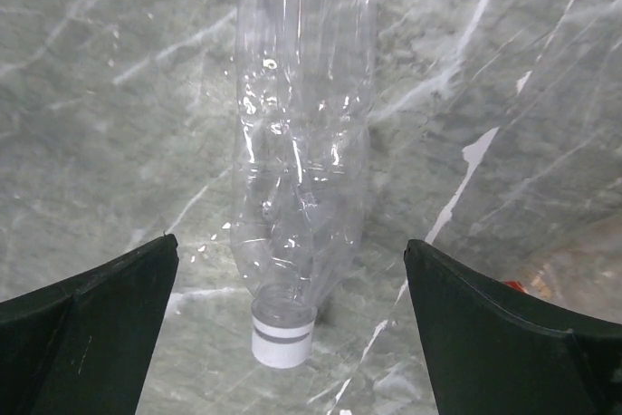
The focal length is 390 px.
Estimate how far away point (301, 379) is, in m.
0.227
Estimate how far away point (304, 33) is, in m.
0.198
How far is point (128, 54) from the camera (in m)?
0.215
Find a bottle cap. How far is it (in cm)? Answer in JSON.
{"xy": [279, 344], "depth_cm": 18.4}
